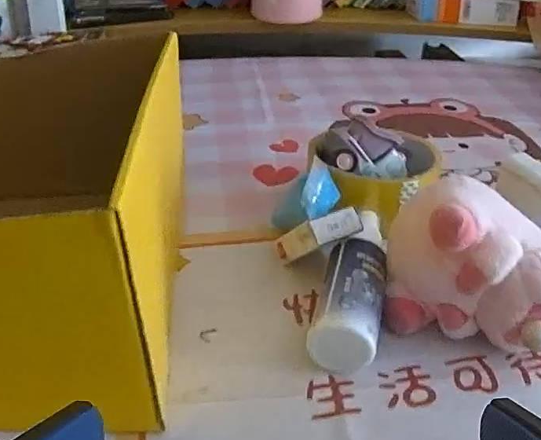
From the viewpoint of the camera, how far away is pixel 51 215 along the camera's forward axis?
177 mm

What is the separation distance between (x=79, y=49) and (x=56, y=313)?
0.687 ft

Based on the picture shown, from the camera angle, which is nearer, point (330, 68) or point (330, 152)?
point (330, 152)

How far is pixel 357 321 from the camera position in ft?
0.86

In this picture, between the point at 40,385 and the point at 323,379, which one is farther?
the point at 323,379

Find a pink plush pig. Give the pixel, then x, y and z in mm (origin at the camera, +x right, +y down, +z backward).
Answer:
(480, 256), at (96, 16, -256)

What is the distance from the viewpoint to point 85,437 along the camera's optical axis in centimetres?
12.2

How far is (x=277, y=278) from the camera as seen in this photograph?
1.102ft

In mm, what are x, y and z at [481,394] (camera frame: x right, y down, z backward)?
(102, 83, -262)

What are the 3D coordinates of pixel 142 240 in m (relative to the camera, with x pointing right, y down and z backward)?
(-0.049, 0.007, -0.220)

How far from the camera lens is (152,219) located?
0.25 meters

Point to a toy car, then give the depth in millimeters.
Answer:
[374, 164], 368 millimeters

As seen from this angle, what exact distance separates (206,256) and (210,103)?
24.2 cm

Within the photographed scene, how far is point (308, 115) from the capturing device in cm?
52.9

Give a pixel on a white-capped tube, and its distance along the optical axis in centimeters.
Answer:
(351,302), 27.1 centimeters

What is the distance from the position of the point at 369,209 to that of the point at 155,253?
6.19 inches

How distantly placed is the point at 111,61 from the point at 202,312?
0.17 meters

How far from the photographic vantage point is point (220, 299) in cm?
32.0

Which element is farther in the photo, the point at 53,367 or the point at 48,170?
the point at 48,170

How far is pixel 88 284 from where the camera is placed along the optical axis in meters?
0.19
